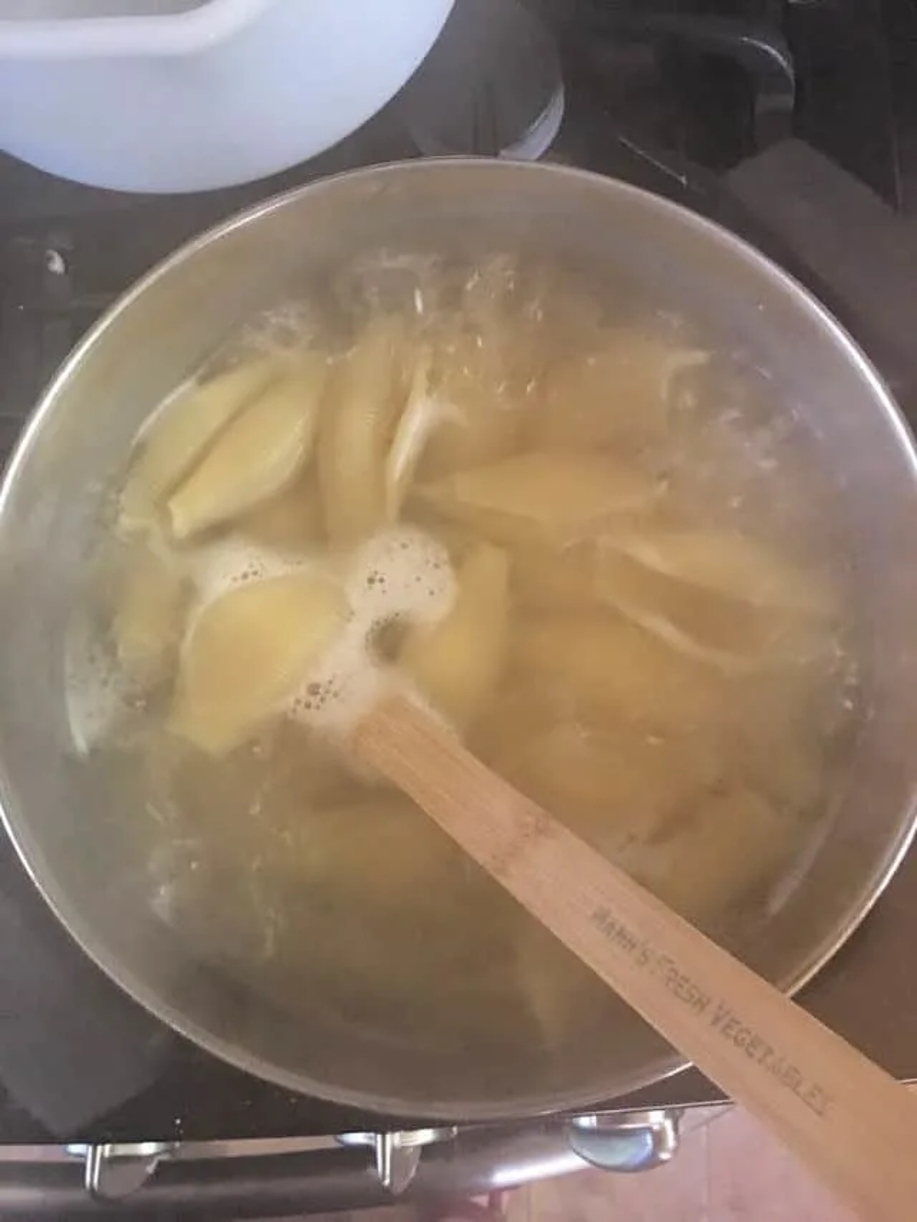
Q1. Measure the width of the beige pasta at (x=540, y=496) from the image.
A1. approx. 2.5 cm

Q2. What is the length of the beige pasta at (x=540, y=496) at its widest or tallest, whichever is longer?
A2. approx. 6.2 cm

